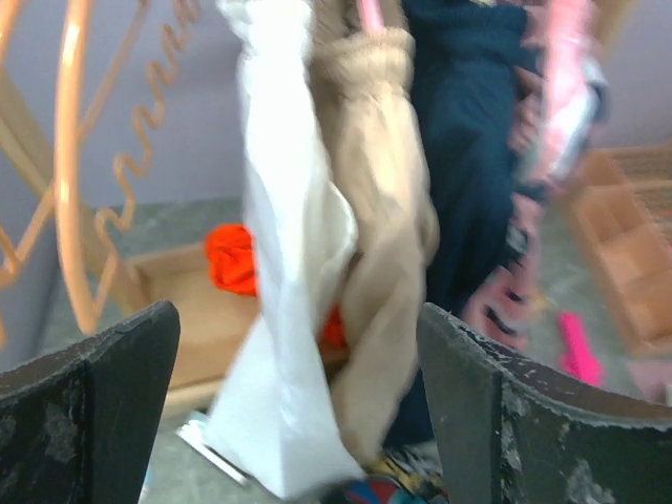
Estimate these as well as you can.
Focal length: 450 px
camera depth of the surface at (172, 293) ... 68.2 cm.
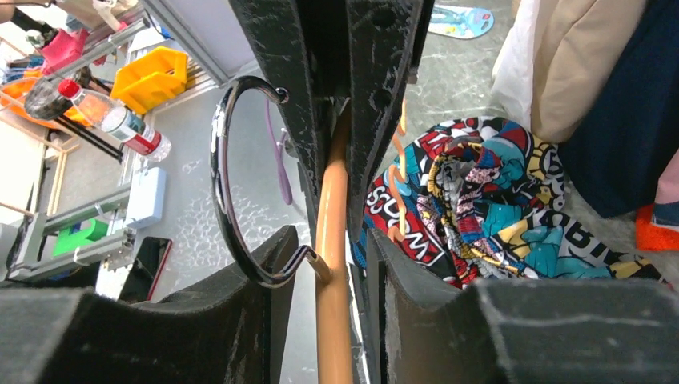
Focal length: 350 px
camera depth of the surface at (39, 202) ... 229.2 cm.
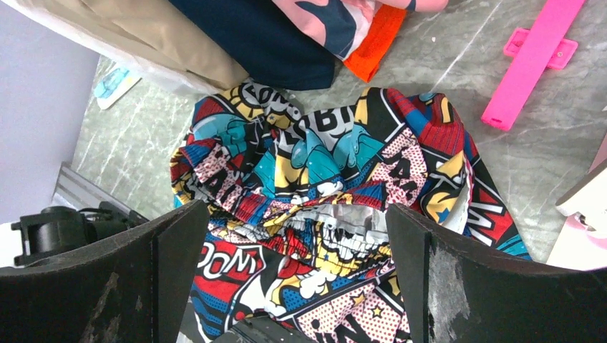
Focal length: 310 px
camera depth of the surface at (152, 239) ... 9.7 cm.
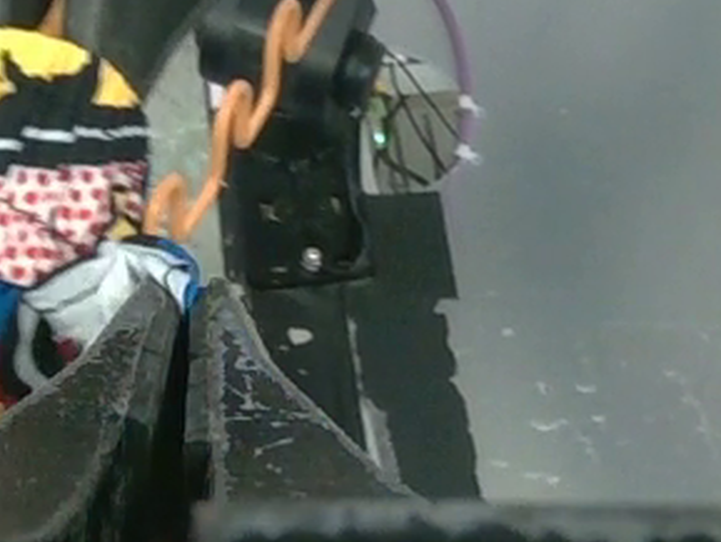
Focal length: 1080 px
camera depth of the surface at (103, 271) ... 15.4 cm.
